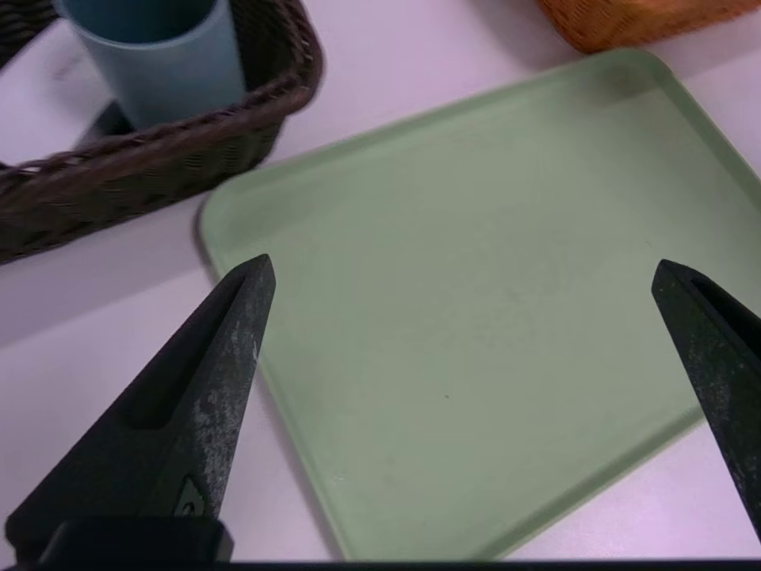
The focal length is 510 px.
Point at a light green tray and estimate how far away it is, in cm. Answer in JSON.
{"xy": [518, 278], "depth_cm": 33.6}
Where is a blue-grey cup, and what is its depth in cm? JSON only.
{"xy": [162, 67], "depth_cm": 23.2}
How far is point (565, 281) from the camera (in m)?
0.341
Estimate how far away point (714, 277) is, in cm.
35.9
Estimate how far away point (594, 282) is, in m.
0.343
